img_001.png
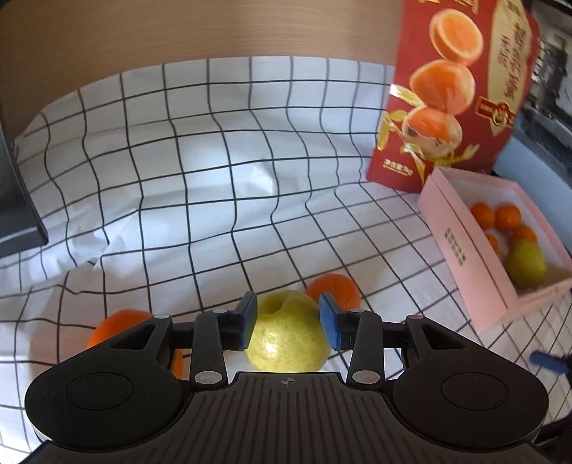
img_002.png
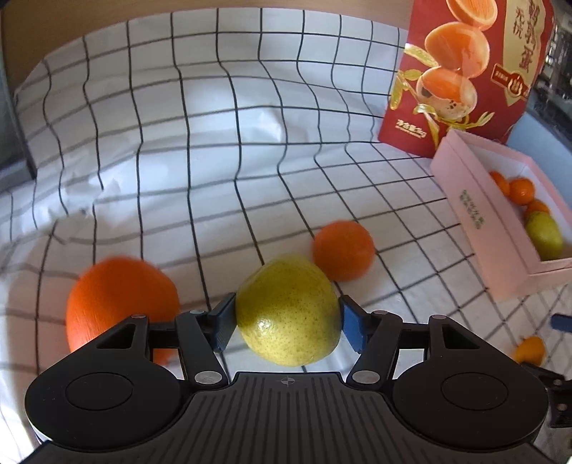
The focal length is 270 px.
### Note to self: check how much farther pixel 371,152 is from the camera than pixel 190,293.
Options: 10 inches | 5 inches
5 inches

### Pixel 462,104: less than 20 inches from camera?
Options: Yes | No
Yes

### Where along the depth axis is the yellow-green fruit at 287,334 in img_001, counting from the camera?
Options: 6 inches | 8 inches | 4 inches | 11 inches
6 inches

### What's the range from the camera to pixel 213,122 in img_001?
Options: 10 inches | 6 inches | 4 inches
10 inches

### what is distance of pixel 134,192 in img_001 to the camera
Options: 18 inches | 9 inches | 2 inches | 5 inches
9 inches

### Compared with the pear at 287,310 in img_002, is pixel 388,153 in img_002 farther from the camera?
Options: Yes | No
Yes

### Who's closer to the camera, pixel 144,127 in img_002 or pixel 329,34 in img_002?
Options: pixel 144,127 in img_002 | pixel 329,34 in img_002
pixel 144,127 in img_002

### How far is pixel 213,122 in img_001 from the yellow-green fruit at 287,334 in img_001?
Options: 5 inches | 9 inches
9 inches

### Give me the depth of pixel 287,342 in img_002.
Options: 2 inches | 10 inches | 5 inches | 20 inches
5 inches

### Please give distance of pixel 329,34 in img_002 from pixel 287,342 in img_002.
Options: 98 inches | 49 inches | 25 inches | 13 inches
13 inches

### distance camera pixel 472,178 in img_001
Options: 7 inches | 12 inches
12 inches

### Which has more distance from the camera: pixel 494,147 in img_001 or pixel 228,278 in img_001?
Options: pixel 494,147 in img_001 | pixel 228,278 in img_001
pixel 494,147 in img_001

